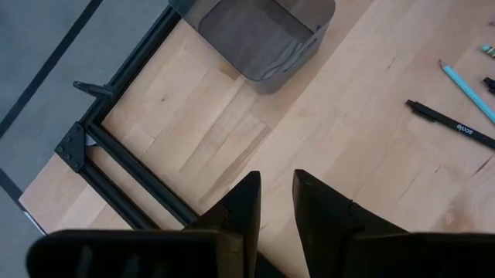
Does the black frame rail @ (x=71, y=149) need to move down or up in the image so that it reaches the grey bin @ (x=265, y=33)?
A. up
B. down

A

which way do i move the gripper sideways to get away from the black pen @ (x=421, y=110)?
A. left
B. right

A

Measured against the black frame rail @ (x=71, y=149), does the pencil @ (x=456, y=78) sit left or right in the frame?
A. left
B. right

B

